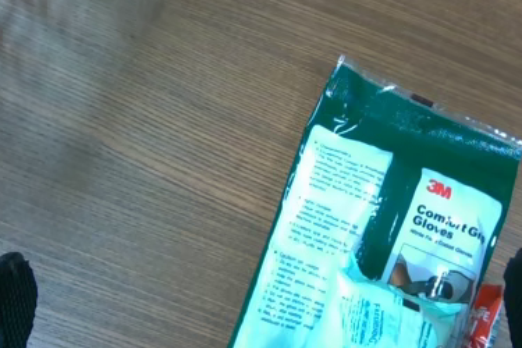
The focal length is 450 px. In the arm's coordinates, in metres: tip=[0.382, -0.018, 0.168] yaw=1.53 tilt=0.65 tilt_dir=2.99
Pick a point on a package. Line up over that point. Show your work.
Package: pixel (404, 173)
Going straight down, the gripper lands at: (242, 231)
Error right in the image ~ 0.096 m
Error up in the image ~ 0.036 m
Image right, in the arm's axes = (cos(yaw), sin(yaw)) = (cos(1.53), sin(1.53)) = (0.041, 0.999)
Image up, in the arm's axes = (-sin(yaw), cos(yaw)) = (-0.999, 0.041)
Move = error right * image right + error up * image up = 0.096 * (0.041, 0.999) + 0.036 * (-0.999, 0.041) = (-0.032, 0.097) m
New position = tip + move = (0.382, -0.018) + (-0.032, 0.097) = (0.350, 0.079) m
Distance to move = sqrt((-0.032)**2 + 0.097**2) = 0.102 m
Lined up before moving (within 0.02 m)? 0.102 >= 0.02, so no
